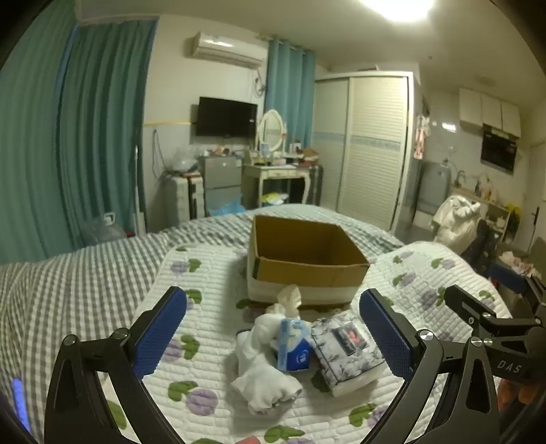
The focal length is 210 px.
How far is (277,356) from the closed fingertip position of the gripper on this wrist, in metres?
0.17

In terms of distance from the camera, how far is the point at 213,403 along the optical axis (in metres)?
0.20

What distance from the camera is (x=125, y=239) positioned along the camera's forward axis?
493mm

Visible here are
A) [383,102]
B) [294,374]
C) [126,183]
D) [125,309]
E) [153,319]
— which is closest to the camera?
[153,319]

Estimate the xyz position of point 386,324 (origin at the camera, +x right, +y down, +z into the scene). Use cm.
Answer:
(5.0, 4.1, 7.5)

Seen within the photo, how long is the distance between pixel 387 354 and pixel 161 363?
301mm

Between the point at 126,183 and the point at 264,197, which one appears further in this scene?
the point at 264,197

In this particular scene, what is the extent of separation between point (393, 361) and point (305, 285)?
275 mm

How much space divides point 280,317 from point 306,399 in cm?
12.5

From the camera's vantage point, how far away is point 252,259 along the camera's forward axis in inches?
14.04

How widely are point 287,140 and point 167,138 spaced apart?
153.2 cm

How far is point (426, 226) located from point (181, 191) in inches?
132.81

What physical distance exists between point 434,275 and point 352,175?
2.32 metres

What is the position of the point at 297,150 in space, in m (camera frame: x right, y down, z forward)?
(0.347, -1.029, 2.591)

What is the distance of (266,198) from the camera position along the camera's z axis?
2.33 m

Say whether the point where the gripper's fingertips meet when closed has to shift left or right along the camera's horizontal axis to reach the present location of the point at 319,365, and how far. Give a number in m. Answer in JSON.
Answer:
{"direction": "right", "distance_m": 0.065}

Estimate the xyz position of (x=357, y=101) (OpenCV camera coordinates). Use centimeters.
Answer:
(109.0, -161.3, 212.7)

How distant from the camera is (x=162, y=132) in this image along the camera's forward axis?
5.512 ft

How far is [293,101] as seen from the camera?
8.004 ft

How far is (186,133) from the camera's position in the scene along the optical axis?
1.83 meters

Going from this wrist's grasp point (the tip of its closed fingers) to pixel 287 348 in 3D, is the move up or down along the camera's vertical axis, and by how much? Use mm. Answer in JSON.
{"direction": "down", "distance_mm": 112}

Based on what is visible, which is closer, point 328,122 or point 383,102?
point 383,102

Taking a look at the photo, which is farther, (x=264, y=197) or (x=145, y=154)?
(x=264, y=197)

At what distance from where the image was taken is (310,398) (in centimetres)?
21.0

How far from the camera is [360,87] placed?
6.631ft

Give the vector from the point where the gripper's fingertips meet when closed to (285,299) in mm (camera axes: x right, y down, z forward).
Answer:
(22, 72, 185)

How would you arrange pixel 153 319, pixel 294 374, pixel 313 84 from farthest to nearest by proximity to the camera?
pixel 313 84
pixel 294 374
pixel 153 319
